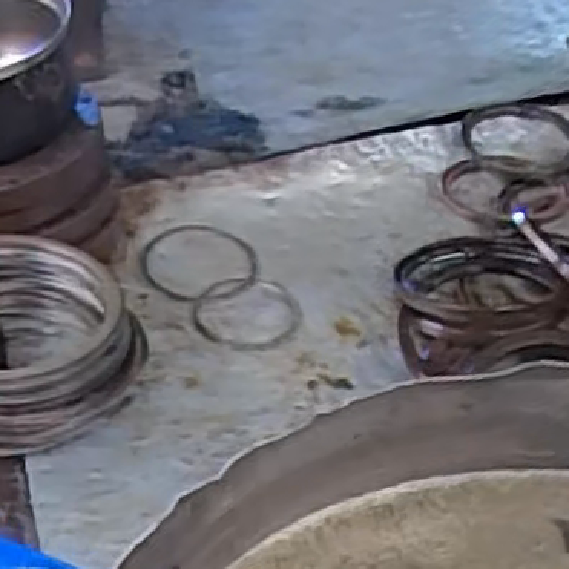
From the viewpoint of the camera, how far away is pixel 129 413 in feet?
3.156

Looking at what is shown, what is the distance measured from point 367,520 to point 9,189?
563mm

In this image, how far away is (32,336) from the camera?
1.028 m

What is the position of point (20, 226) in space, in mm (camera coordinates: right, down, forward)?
(-266, -59, 1013)

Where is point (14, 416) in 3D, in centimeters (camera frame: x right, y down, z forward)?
(-23.3, 11.4, 86.9)

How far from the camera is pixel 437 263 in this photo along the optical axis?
114.9cm

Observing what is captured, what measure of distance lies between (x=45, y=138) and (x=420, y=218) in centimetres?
47.5

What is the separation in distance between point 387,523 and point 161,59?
1121 mm

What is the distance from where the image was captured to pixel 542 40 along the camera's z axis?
174.0 centimetres

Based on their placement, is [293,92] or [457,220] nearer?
[457,220]

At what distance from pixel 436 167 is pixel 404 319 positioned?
1.109ft

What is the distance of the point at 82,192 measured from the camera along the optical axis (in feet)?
3.451

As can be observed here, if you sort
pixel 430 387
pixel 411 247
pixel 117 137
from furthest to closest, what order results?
pixel 117 137
pixel 411 247
pixel 430 387

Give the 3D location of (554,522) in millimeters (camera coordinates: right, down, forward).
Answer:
(146, 130, 576)

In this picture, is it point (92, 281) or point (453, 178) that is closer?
point (92, 281)

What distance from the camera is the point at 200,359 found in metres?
1.031

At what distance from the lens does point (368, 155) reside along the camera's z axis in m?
1.293

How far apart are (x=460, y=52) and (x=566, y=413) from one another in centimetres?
120.8

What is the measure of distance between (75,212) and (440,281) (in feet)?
1.305

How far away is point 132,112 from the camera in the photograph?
4.613ft

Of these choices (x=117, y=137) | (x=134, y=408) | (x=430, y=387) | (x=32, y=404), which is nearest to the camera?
(x=430, y=387)

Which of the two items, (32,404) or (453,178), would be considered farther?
(453,178)

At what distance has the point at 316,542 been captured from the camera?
1.801 feet
